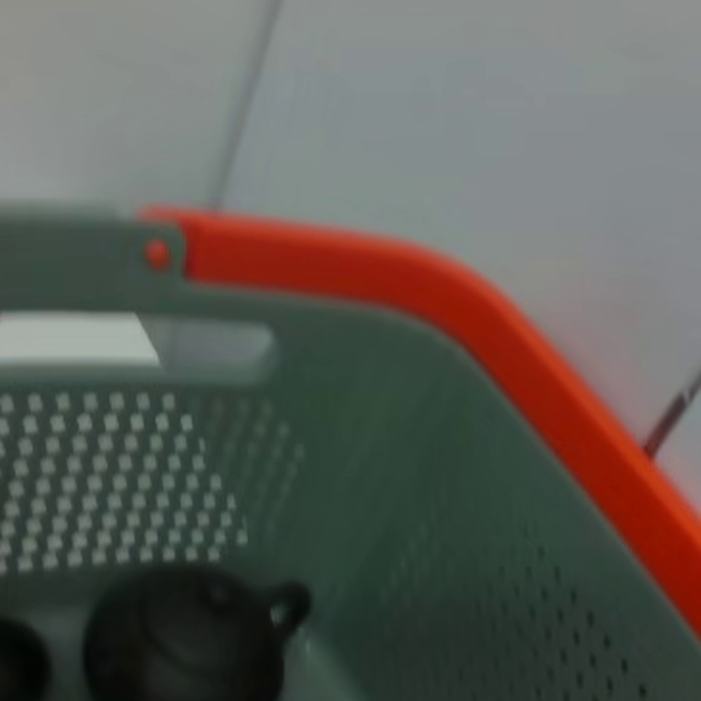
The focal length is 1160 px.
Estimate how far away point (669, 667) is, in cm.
37.7
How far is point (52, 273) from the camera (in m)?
0.378
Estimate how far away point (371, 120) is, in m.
0.557
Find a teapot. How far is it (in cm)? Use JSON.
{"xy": [189, 669], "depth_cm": 44.0}
